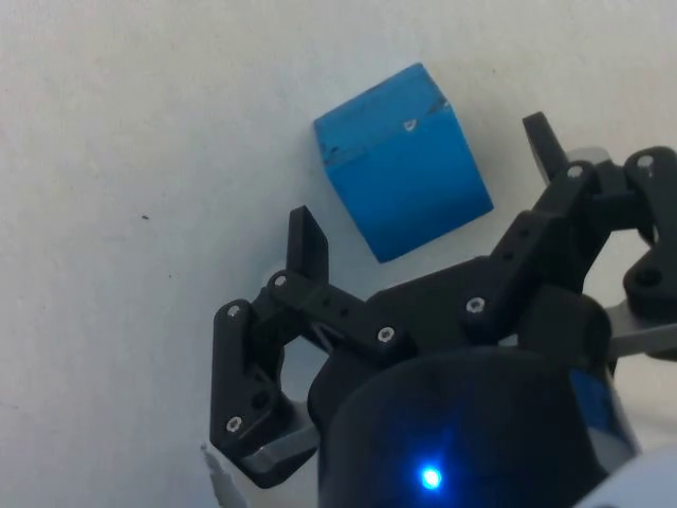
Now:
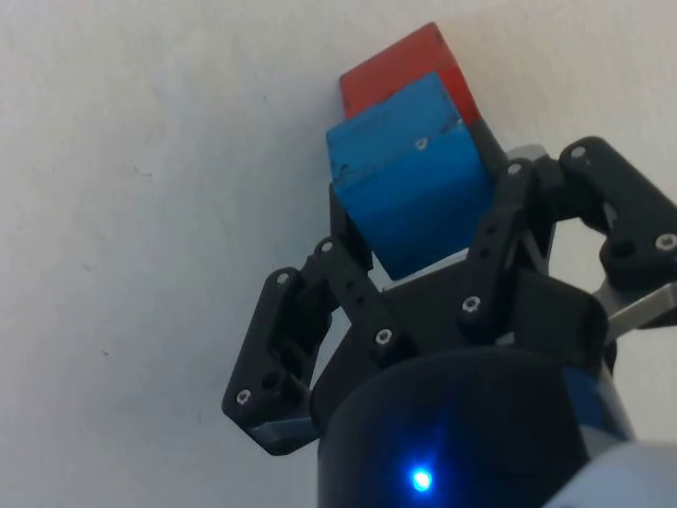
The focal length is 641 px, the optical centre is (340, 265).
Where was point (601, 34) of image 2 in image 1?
out of view
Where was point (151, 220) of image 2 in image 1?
out of view
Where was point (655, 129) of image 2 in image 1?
out of view
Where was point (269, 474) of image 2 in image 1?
out of view
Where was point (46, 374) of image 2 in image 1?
out of view
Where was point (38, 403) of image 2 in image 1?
out of view
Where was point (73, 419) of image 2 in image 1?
out of view
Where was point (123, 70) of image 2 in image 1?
out of view
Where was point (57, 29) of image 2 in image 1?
out of view
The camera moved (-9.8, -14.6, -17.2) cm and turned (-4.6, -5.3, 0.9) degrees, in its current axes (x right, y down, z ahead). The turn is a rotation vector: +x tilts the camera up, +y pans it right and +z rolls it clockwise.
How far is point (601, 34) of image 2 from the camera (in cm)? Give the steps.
Same point in image 1: out of view, so can't triangulate
Estimated depth ≈ 30.0 cm
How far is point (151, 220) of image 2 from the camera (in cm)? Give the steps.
Same point in image 1: out of view, so can't triangulate
Estimated depth ≈ 34.7 cm
